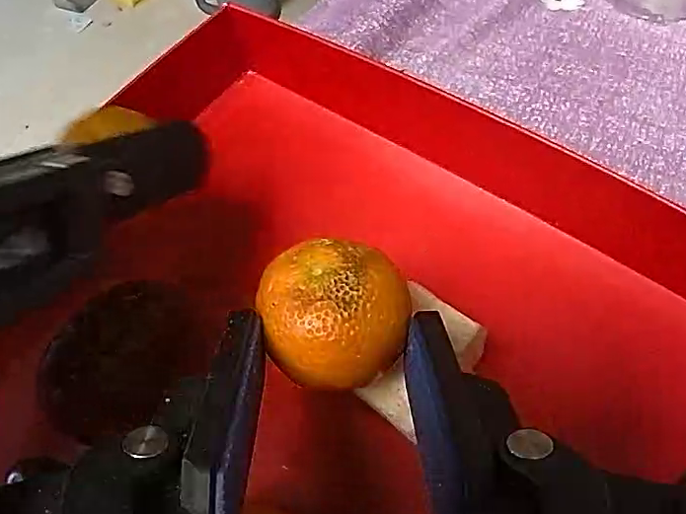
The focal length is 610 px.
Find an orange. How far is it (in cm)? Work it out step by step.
Location: (333, 314)
Edges: (255, 293), (405, 335)
Apparent size = √((405 − 255)² + (335 − 293)²) = 156 px
Physical size ≈ 3.1 cm
Distance from the camera = focal length × physical size ÷ apparent size = 610 × 3.1 ÷ 156 = 12.1 cm
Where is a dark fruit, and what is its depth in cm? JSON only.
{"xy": [119, 356], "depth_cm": 15.0}
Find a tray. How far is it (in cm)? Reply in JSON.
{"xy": [536, 181], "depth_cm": 16.6}
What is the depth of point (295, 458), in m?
0.147
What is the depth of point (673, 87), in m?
0.208
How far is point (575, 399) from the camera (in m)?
0.142
